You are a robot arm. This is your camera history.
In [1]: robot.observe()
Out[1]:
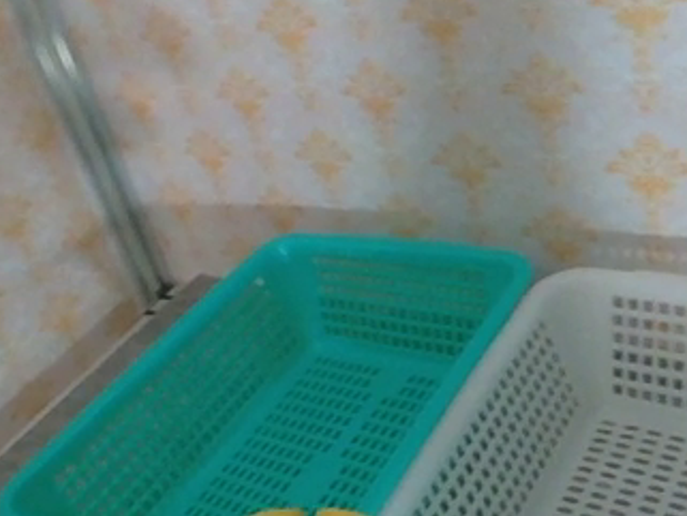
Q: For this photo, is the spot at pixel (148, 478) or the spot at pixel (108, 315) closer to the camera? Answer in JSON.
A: {"value": "spot at pixel (148, 478)"}
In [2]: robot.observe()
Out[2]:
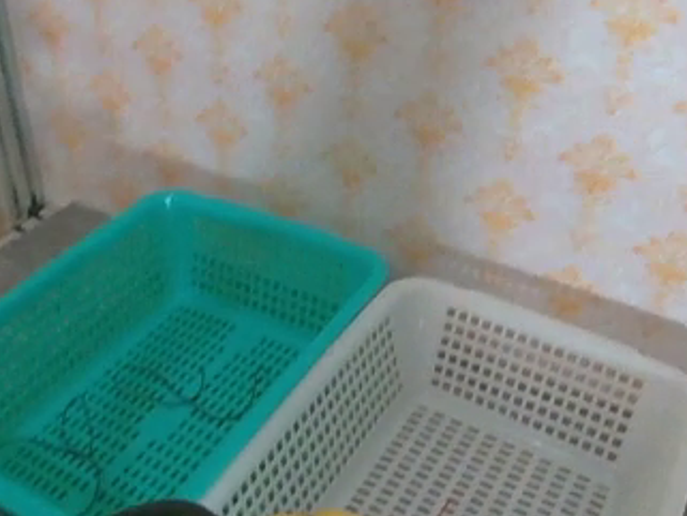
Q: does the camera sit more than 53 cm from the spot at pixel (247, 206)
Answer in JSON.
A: {"value": true}
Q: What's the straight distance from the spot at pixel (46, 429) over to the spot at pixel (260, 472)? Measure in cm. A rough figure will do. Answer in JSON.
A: {"value_cm": 23}
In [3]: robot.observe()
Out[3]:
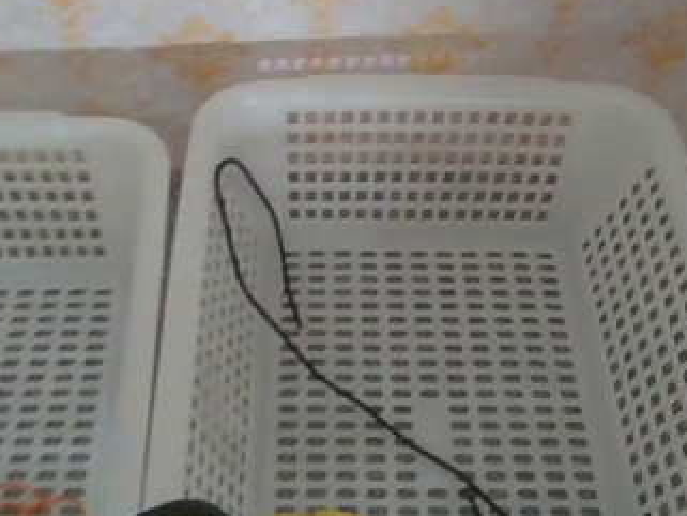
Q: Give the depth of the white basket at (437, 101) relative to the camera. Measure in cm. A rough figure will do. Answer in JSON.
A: {"value_cm": 47}
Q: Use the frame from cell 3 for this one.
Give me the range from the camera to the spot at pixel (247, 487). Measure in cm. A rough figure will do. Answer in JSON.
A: {"value_cm": 43}
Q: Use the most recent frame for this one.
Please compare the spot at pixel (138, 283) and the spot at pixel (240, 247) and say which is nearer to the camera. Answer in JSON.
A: {"value": "spot at pixel (138, 283)"}
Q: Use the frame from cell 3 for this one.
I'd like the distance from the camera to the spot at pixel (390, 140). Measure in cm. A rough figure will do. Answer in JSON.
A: {"value_cm": 49}
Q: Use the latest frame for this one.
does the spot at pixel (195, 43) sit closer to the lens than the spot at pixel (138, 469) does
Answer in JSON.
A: {"value": false}
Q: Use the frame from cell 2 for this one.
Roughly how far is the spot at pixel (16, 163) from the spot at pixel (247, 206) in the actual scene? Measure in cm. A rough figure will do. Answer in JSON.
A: {"value_cm": 31}
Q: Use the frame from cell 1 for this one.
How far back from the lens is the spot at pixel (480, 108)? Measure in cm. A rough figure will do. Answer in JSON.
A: {"value_cm": 64}
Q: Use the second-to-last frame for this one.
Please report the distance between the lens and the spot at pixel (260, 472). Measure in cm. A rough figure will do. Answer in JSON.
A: {"value_cm": 57}
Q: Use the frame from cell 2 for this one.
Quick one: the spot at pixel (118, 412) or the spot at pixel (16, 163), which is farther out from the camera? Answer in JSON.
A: {"value": "spot at pixel (16, 163)"}
